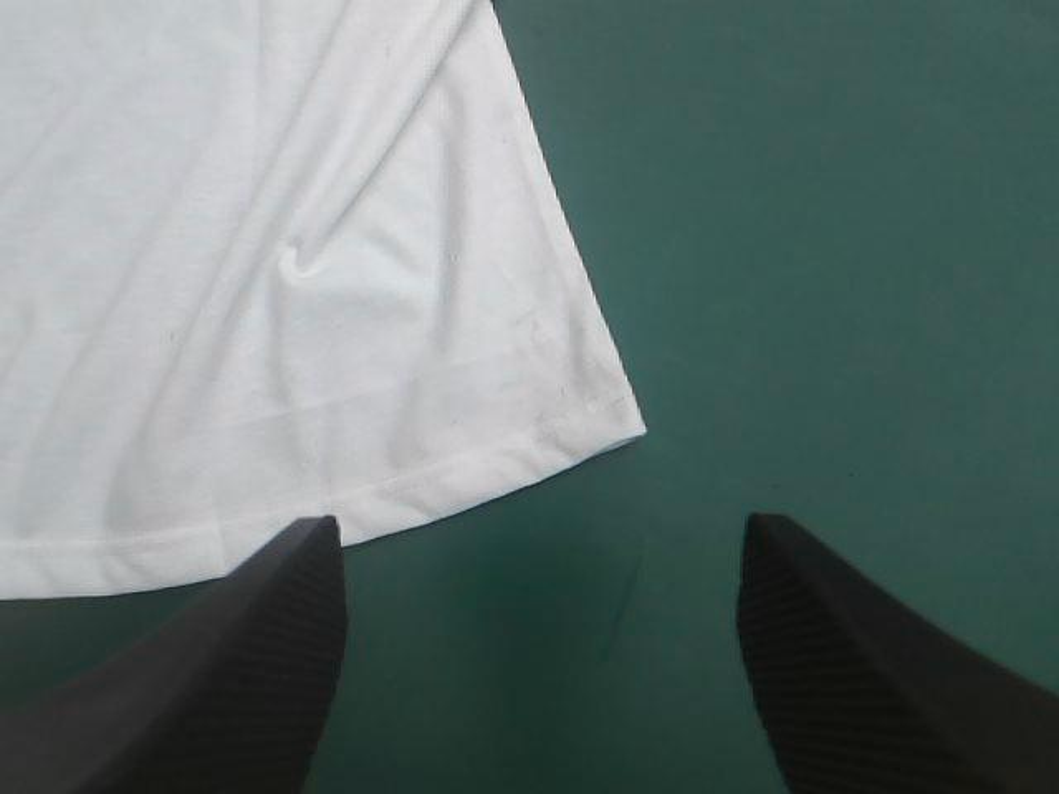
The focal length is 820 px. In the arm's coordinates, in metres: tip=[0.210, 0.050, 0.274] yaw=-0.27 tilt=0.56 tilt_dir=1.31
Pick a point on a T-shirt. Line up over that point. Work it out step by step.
T-shirt: pixel (295, 293)
Spot straight below the gripper: (528, 544)
Error right in the image: about -0.096 m
Error up in the image: about 0.095 m
Image right, in the arm's axes = (cos(yaw), sin(yaw)) = (cos(-0.27), sin(-0.27)) = (0.964, -0.267)
Image up, in the arm's axes = (-sin(yaw), cos(yaw)) = (0.267, 0.964)
Move = error right * image right + error up * image up = -0.096 * (0.964, -0.267) + 0.095 * (0.267, 0.964) = (-0.067, 0.117) m
Goal = tip + move = (0.210, 0.050) + (-0.067, 0.117) = (0.143, 0.167) m
Length of the move = sqrt((-0.067)^2 + 0.117^2) = 0.135 m
Lined up before moving (within 0.02 m)? 0.135 >= 0.02, so no
